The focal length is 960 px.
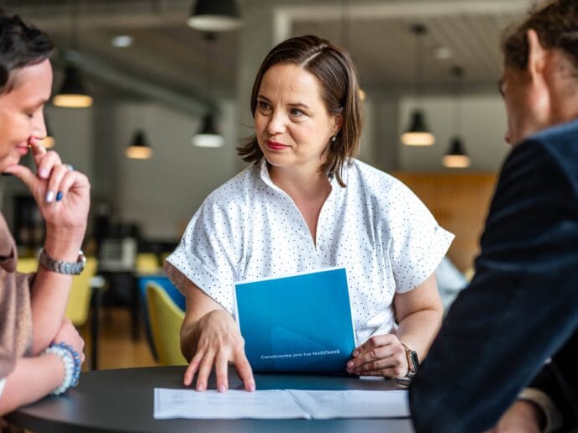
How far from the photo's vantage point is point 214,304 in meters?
2.20

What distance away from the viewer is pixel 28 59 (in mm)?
1514

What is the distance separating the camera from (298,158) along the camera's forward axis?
222 centimetres

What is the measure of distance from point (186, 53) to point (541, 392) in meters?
13.5

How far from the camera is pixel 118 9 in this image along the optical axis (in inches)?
445

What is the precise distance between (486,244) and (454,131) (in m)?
17.1

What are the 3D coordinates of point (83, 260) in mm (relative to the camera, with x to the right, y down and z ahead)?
(-368, 79, 1706)

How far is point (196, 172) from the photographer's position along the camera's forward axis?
19.7m

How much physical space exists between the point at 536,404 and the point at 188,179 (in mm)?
18532

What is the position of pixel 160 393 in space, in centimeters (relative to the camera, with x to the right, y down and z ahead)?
(-22, 31, 165)

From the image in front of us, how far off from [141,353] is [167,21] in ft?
13.8

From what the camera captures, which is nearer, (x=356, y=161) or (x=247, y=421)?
(x=247, y=421)

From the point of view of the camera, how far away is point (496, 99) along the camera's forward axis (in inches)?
690

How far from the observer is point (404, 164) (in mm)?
18393

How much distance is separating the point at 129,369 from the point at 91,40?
12298 mm

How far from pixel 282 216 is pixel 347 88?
34 cm

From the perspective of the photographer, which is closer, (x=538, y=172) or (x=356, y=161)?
(x=538, y=172)

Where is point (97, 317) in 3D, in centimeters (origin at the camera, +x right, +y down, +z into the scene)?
(-147, 78, 731)

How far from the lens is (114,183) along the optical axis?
1978 centimetres

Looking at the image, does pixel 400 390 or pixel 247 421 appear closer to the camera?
pixel 247 421

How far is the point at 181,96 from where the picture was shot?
17518mm

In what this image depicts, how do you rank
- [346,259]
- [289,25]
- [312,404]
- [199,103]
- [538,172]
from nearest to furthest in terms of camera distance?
[538,172] → [312,404] → [346,259] → [289,25] → [199,103]

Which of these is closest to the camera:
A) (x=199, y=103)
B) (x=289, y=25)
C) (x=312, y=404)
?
(x=312, y=404)
